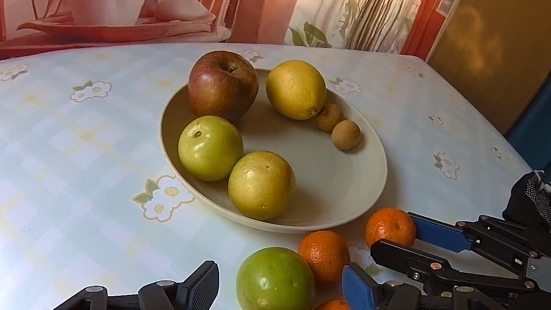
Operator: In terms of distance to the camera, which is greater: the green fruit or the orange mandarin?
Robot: The orange mandarin
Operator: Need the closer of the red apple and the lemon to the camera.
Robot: The red apple
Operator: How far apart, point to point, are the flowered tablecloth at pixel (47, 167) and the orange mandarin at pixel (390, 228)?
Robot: 10.5 inches
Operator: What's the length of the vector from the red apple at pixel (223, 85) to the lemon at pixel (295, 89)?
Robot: 2.7 inches
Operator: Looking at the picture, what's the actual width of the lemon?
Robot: 2.3 inches
